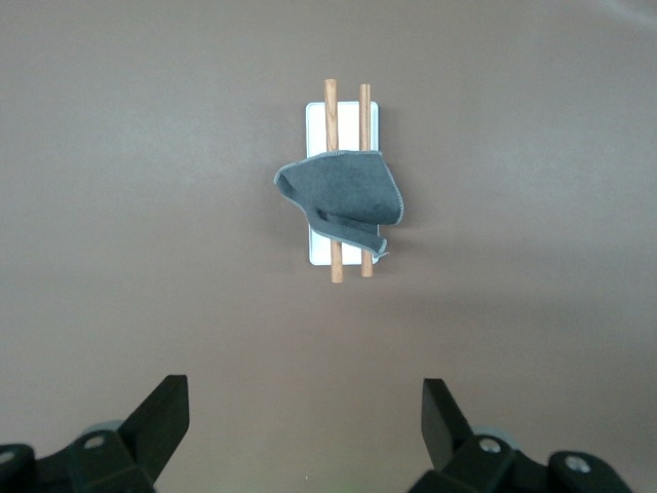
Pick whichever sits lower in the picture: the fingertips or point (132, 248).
The fingertips.
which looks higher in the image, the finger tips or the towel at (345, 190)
The towel at (345, 190).
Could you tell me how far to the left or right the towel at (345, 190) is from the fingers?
Right by 26 millimeters.
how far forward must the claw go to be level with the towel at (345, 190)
319 millimeters.
